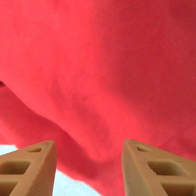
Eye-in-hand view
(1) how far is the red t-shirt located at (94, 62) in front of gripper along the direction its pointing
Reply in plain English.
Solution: The forward offset of the red t-shirt located at (94, 62) from the gripper's fingertips along the approach axis is 6.2 centimetres.
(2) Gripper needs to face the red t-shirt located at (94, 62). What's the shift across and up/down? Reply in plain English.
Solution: For a straight-on approach to the red t-shirt located at (94, 62), shift the end effector 0.3 centimetres right and 2.2 centimetres up.
